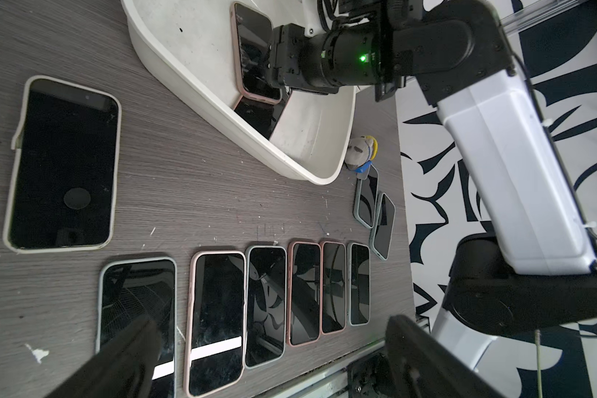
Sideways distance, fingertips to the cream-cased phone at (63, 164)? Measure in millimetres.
left 196 mm
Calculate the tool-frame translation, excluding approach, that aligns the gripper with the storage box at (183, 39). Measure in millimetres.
left 114 mm, up 113 mm
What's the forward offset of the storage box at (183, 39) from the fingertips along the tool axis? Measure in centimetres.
32.6 cm
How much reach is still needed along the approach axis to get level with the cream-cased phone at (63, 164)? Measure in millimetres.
159 mm
